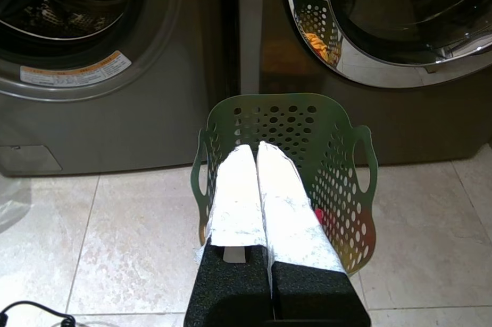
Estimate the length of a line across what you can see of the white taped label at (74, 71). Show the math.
Physical size ≈ 25.1 cm
Endpoints: (21, 80), (131, 63)
Size in pixels = √((131 − 21)² + (80 − 63)²) = 111 px
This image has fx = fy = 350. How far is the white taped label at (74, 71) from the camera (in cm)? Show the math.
Depth = focal length × physical size / size in pixels = 350 × 25.1 / 111 = 79.1 cm
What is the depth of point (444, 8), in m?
0.642
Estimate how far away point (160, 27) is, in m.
0.694
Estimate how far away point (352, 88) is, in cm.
76.1
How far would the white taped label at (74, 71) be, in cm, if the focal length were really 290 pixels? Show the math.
Depth = focal length × physical size / size in pixels = 290 × 25.1 / 111 = 65.6 cm
